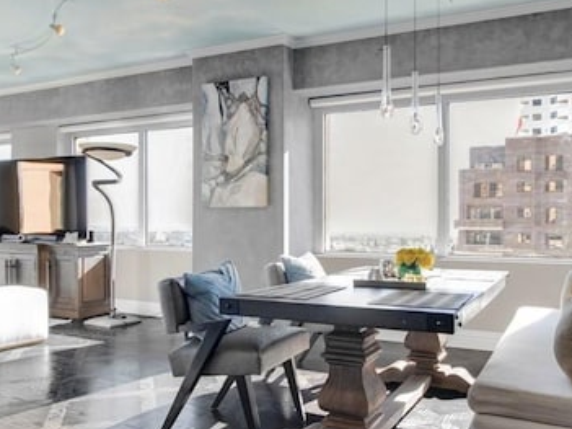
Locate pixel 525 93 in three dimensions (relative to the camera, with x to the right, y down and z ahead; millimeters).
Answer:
(1960, -985, 4453)

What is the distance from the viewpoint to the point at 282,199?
16.4 ft

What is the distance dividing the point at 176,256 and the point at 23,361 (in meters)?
2.21

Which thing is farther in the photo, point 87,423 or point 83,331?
point 83,331

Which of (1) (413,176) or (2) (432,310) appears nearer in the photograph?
(2) (432,310)

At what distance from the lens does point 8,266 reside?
6.47 meters

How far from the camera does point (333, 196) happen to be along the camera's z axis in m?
5.34

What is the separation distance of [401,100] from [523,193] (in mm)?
1318

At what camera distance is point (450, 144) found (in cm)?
477

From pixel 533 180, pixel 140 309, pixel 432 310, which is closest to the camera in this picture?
pixel 432 310

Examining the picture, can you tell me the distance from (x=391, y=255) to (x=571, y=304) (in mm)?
2863

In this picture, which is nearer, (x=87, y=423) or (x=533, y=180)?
(x=87, y=423)

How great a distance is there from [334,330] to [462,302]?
593 mm

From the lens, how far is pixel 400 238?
16.3 ft

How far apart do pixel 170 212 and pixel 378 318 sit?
15.2 ft

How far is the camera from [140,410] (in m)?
3.18

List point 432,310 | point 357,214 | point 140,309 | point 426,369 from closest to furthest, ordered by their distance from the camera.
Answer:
1. point 432,310
2. point 426,369
3. point 357,214
4. point 140,309

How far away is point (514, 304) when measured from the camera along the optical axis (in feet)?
14.2

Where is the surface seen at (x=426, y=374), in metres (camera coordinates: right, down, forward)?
(0.88, 0.99, 3.40)

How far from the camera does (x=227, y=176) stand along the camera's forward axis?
206 inches

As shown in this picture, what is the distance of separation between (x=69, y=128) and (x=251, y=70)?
2937mm

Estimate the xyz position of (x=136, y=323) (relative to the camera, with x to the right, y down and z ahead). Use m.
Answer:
(-1.52, 1.12, 5.78)

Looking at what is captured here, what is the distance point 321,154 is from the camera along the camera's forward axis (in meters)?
5.36
